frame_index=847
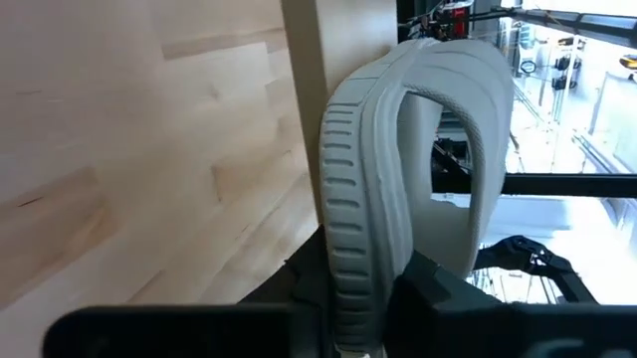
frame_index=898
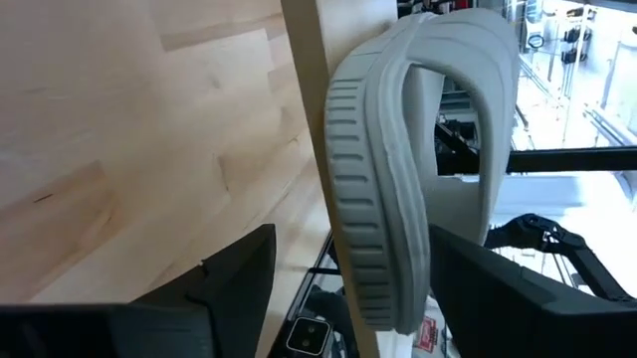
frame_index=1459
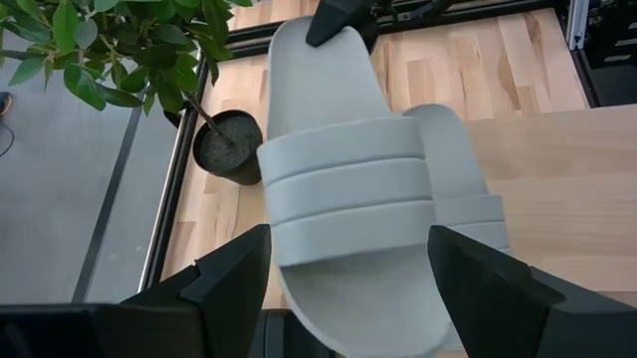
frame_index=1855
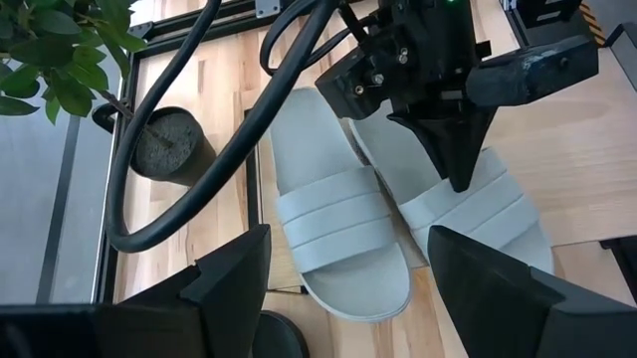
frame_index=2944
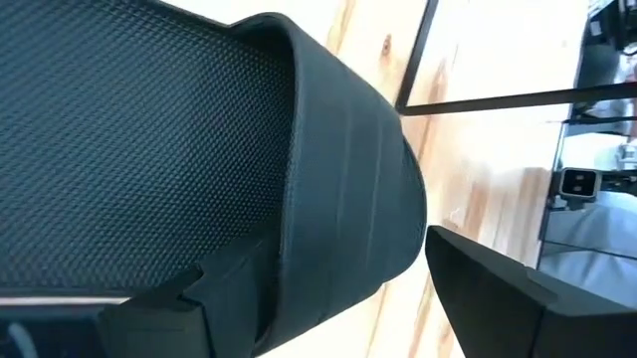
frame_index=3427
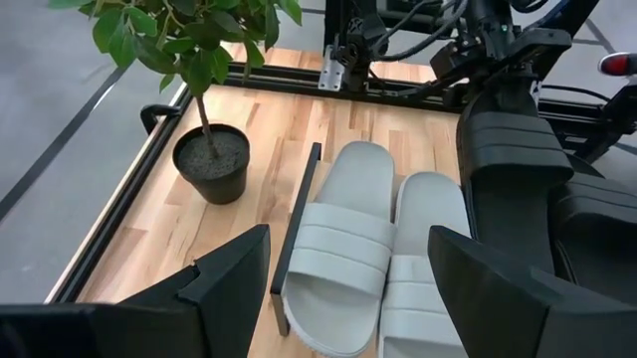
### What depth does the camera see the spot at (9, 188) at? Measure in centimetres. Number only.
160.2

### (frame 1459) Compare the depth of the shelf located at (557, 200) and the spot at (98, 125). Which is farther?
spot at (98, 125)

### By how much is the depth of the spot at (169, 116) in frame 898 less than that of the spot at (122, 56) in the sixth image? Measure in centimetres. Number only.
6.3

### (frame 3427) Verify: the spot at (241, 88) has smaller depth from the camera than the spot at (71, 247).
yes

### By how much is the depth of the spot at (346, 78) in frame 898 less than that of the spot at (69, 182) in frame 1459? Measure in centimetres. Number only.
191.3

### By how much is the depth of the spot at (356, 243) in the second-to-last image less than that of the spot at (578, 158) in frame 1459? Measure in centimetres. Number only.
22.0

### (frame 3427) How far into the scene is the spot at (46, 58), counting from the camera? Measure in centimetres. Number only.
222.1

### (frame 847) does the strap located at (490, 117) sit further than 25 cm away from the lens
no

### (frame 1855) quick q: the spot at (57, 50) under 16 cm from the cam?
no

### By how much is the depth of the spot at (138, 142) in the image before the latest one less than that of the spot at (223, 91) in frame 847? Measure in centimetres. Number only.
19.6

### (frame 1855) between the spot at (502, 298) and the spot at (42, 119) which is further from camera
spot at (42, 119)

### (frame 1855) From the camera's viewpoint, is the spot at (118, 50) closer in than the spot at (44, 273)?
yes

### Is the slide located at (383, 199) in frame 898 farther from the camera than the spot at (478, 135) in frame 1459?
no

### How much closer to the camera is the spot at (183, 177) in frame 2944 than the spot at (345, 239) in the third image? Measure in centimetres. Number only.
4.7

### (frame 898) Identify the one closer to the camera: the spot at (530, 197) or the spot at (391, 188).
spot at (391, 188)

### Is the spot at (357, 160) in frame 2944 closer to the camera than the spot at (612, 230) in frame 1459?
yes

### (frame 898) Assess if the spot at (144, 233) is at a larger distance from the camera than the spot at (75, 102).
yes

